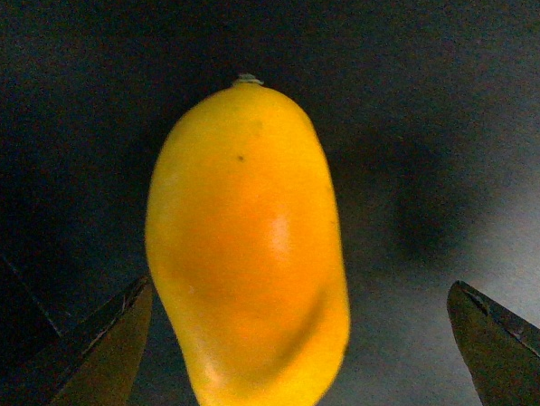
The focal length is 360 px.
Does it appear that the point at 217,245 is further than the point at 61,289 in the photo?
No

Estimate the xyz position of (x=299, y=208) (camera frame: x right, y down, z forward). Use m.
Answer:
(0.008, 0.002, 0.093)

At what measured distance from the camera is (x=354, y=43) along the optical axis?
0.397ft

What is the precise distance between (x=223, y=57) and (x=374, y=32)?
0.053 meters

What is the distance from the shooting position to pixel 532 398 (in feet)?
0.234

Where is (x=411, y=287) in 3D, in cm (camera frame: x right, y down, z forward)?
(5.1, 3.1, 13.0)

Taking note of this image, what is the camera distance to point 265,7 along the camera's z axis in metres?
0.125

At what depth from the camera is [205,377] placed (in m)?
0.101

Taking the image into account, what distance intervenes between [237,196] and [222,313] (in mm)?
31

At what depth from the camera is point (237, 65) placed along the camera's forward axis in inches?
5.20

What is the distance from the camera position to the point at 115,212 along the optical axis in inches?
6.43

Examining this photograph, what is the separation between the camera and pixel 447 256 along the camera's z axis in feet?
0.408

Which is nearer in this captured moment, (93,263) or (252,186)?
(252,186)

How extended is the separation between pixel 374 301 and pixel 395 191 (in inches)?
1.65

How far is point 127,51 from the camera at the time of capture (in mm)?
144

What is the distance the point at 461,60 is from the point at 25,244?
21.2cm

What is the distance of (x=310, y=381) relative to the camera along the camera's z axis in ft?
0.334

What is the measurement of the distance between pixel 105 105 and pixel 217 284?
0.341 feet

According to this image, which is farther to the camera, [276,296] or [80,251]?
[80,251]

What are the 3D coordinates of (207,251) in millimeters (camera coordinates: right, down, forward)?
(-16, 12, 90)

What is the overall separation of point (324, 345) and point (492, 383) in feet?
0.135
